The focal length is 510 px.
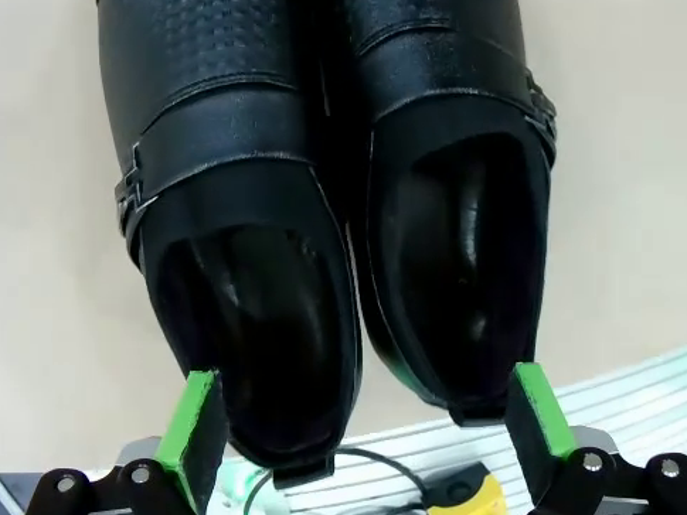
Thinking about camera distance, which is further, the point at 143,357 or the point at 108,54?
the point at 143,357

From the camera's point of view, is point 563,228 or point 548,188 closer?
point 548,188

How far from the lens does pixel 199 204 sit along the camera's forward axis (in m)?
0.134

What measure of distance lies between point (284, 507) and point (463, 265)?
44.4 cm

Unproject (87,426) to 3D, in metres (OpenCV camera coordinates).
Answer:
(-0.158, 0.104, 0.276)

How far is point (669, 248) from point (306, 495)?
0.425m

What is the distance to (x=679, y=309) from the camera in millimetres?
307

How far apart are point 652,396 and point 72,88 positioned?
65.4cm

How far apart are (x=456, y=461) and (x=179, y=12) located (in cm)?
51.4

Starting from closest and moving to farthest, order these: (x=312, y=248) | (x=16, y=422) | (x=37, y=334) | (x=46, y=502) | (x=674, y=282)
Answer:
1. (x=46, y=502)
2. (x=312, y=248)
3. (x=37, y=334)
4. (x=16, y=422)
5. (x=674, y=282)

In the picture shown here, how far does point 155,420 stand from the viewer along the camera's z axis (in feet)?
0.918

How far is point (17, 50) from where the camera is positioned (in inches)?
7.49

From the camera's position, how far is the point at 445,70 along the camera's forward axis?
0.451 ft

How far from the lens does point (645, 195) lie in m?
0.267

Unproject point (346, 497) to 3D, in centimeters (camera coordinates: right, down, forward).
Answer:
(0.1, 26.2, 51.9)

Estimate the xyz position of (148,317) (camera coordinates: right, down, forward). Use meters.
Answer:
(-0.102, 0.032, 0.253)

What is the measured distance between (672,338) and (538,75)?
22.6 cm

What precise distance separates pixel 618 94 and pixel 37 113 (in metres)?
0.296

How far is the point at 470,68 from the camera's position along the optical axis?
5.44 inches

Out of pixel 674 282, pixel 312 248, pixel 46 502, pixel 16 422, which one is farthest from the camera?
pixel 674 282

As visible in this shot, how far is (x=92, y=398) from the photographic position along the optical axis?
0.269 meters

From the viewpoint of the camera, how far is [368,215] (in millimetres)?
149

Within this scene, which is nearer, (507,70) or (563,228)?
(507,70)
